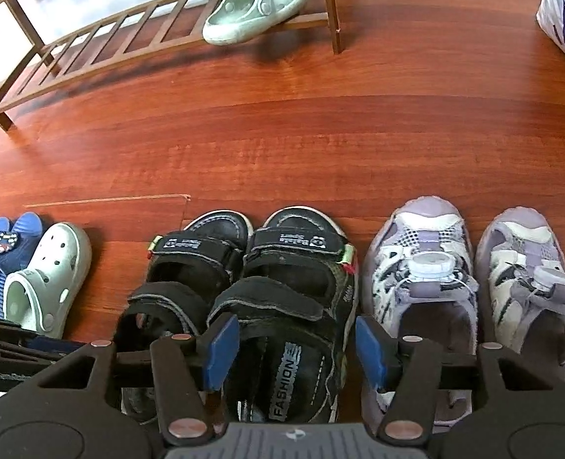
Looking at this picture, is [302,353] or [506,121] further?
[506,121]

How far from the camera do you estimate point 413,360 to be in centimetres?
8.0

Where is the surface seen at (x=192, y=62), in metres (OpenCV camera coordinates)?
(-0.138, -0.253, 0.510)

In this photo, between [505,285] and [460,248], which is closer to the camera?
[505,285]

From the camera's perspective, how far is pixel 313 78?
427 millimetres

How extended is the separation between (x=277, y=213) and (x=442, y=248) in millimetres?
139

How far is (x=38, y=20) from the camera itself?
0.635 meters

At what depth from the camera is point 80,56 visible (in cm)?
65.1

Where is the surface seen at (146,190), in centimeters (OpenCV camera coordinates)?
(-15.2, -4.3, 39.0)

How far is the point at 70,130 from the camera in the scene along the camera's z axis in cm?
50.2

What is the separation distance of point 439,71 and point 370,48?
0.101 metres

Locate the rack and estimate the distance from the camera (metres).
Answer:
(111, 30), 0.569 metres

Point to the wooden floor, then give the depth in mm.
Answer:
[308, 124], 388 mm

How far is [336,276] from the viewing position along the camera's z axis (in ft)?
0.797

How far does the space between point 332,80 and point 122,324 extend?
35.7 cm

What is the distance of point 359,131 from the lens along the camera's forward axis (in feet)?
1.211

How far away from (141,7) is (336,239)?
631 millimetres

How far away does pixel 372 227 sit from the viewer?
310 mm

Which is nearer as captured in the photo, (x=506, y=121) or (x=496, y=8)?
(x=506, y=121)
